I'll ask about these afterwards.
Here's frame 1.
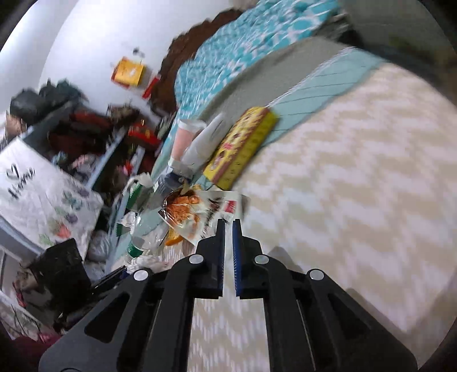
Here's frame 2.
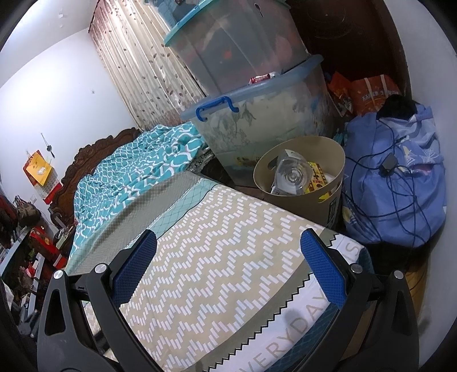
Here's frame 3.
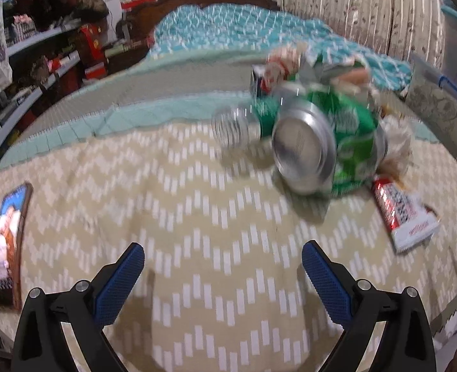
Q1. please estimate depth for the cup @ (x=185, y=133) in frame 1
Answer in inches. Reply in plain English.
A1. Roughly 11.2 inches.

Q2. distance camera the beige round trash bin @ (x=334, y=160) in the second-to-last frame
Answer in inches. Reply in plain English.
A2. Looks like 14.1 inches.

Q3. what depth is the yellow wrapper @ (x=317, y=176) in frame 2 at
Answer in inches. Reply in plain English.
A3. 14.7 inches.

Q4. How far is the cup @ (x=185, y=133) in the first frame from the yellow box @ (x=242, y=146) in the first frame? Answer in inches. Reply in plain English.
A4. My estimate is 4.9 inches.

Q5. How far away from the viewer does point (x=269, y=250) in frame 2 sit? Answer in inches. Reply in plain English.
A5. Its depth is about 8.6 inches.

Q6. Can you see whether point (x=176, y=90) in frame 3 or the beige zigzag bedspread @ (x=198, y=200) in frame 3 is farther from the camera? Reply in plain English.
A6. Point (x=176, y=90) in frame 3 is deeper.

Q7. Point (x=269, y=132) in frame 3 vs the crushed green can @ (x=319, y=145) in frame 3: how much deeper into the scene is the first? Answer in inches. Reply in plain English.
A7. I'd say 1.8 inches.

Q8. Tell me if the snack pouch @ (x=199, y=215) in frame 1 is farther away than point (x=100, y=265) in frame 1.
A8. No

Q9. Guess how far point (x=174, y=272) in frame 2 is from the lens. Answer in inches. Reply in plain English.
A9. That's 10.3 inches.

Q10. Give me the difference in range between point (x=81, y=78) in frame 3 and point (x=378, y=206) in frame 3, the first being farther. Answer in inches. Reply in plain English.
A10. About 44.3 inches.

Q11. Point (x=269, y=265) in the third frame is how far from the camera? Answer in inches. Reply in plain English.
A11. Close to 5.1 inches.

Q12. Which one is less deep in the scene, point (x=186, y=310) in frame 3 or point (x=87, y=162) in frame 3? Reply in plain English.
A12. Going with point (x=186, y=310) in frame 3.

